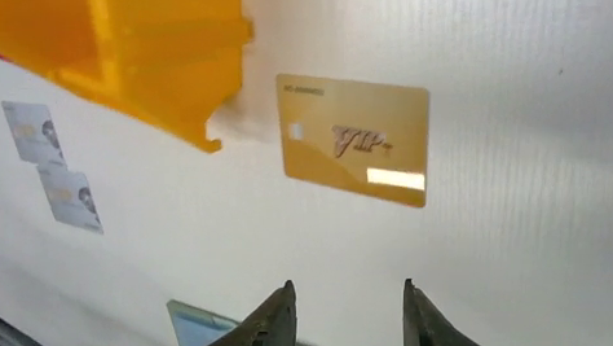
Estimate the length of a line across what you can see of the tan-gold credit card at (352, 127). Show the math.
True span ≈ 5.2 cm
Edge pixels: (346, 189), (357, 82)
Span in the image = sqrt((357 - 346)^2 + (189 - 82)^2) = 108 px
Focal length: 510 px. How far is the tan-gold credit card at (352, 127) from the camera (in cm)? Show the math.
Depth = focal length * true span / span in the image = 510 * 5.2 / 108 = 24.6 cm
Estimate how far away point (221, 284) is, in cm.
35.1
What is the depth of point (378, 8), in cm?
20.8
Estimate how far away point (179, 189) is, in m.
0.34
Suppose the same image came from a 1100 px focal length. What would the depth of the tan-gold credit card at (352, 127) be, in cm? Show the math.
Depth = focal length * true span / span in the image = 1100 * 5.2 / 108 = 53.0 cm
